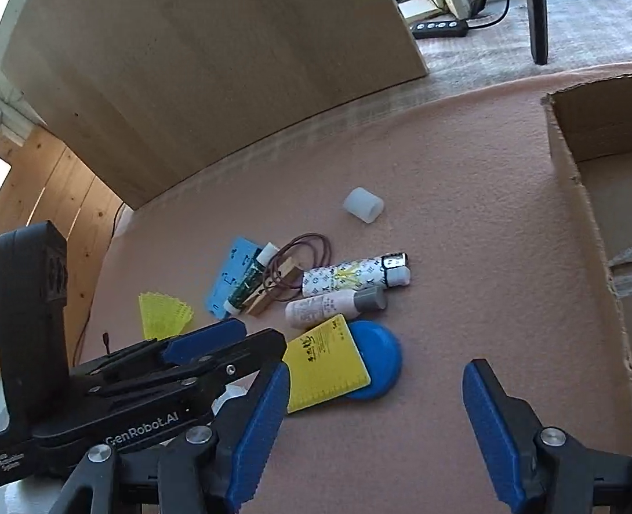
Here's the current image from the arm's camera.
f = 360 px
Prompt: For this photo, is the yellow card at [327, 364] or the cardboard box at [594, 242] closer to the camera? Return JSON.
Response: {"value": "cardboard box"}

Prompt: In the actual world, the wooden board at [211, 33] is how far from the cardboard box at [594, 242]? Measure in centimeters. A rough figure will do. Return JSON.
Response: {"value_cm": 39}

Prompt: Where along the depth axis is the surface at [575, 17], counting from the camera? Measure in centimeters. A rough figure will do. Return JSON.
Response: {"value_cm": 24}

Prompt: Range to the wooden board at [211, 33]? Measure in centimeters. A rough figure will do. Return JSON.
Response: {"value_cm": 32}

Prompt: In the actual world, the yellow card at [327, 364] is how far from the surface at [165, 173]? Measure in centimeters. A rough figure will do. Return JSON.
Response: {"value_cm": 43}

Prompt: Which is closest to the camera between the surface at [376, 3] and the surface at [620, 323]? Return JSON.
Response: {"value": "surface at [620, 323]"}

